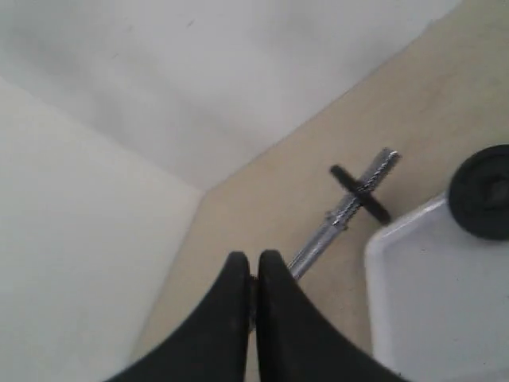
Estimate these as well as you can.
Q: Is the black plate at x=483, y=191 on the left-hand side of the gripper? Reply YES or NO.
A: NO
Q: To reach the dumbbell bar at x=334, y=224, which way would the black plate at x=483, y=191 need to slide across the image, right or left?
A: left
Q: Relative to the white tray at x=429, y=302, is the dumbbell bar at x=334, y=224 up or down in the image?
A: up
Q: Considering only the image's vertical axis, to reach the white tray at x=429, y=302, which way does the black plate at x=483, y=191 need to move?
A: down
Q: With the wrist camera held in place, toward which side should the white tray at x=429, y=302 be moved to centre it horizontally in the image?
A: left
